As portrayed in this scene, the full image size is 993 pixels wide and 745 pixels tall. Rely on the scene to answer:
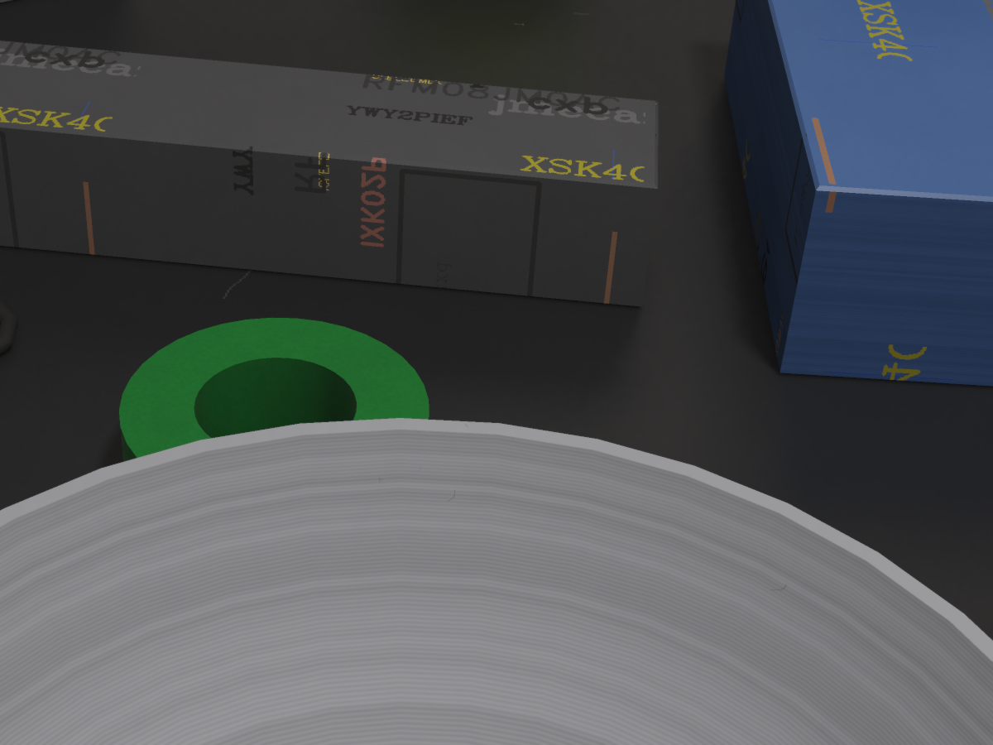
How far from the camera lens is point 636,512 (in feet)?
0.909

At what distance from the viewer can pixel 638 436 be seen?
14.56 inches

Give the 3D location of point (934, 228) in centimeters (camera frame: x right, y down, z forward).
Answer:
(9.4, -3.1, 36.7)

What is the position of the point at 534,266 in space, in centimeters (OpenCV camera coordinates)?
(0.9, -2.5, 40.5)

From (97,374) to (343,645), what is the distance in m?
0.122

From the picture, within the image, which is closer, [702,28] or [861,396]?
[861,396]

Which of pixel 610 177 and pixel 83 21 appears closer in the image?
pixel 610 177

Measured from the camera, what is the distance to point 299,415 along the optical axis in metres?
0.361

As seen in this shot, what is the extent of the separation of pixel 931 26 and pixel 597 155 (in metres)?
0.099

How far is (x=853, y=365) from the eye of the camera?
38.9cm

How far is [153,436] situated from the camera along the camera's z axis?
1.082 feet

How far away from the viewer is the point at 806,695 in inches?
10.44

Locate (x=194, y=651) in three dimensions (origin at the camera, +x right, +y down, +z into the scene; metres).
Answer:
(-0.048, 0.044, 0.273)

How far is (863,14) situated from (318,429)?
22.2cm

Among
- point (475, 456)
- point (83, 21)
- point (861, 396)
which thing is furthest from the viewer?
point (83, 21)

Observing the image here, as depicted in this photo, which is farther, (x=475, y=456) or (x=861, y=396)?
(x=861, y=396)

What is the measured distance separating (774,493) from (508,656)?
0.315 ft

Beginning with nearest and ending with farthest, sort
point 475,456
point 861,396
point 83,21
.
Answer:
point 475,456 < point 861,396 < point 83,21

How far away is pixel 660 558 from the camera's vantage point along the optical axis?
277mm

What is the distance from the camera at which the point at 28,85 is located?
0.409 meters

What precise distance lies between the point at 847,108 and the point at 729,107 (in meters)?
0.107

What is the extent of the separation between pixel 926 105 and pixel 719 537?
164 millimetres

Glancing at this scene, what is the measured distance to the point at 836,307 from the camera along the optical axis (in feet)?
1.245
